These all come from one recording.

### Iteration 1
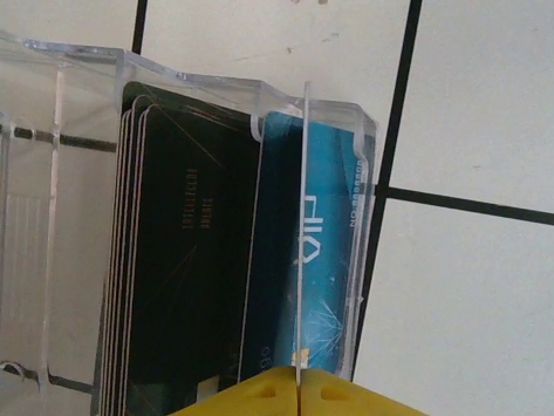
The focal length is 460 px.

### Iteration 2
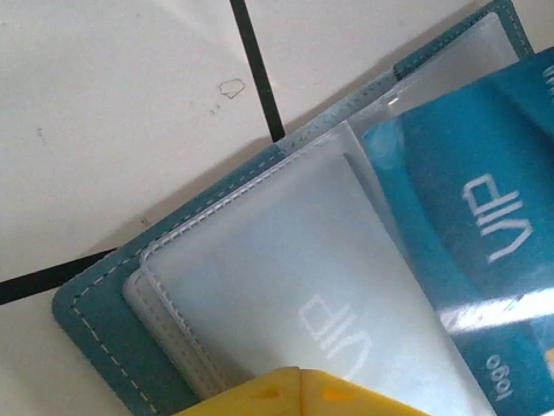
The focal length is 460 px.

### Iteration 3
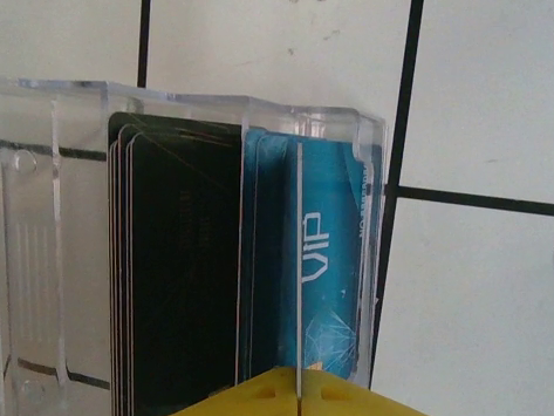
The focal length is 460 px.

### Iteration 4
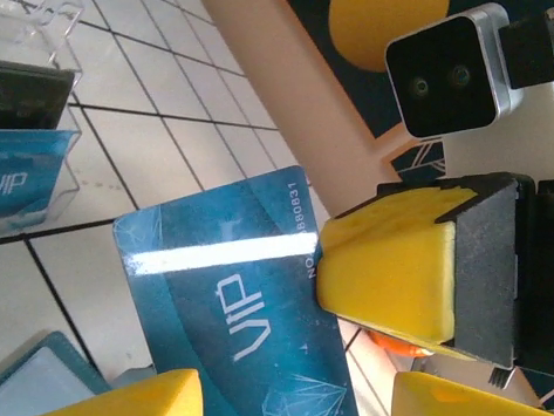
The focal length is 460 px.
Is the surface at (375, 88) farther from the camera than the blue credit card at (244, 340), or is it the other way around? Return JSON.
{"result": "surface at (375, 88)"}
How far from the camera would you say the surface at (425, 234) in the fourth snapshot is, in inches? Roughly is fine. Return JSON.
{"result_in": 5}
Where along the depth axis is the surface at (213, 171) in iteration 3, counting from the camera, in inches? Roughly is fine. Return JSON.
{"result_in": 5}
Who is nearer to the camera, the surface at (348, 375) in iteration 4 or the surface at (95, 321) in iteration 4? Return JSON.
{"result": "surface at (348, 375) in iteration 4"}
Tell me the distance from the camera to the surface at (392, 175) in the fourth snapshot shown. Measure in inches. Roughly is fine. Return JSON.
{"result_in": 28}
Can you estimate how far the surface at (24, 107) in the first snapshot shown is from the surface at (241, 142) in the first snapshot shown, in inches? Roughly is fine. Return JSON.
{"result_in": 5}
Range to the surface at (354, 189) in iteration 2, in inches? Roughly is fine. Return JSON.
{"result_in": 4}
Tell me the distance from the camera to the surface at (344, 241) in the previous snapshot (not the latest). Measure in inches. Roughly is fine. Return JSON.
{"result_in": 6}
